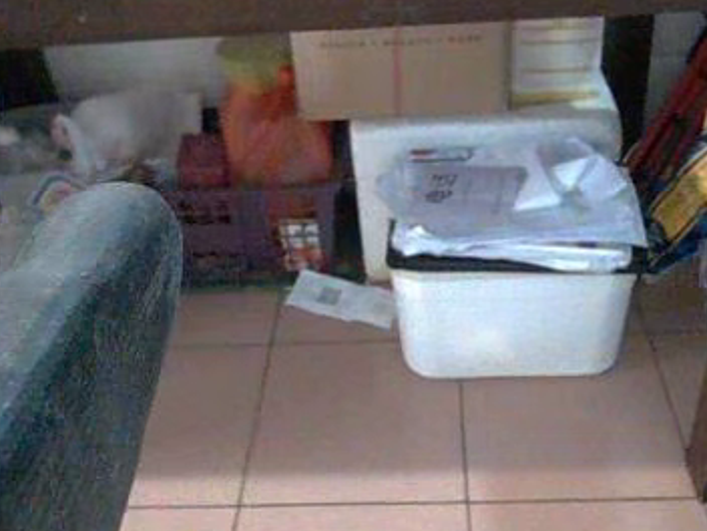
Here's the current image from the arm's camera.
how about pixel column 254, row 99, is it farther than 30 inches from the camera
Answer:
Yes.
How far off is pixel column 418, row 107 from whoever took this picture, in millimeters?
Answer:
Around 1140 millimeters.
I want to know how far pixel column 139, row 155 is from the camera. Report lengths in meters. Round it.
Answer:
Around 1.27 meters.
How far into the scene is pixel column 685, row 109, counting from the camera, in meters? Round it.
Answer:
Around 1.20 meters.
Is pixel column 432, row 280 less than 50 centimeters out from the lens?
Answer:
No.
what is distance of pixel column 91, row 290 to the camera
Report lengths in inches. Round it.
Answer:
Around 3 inches.
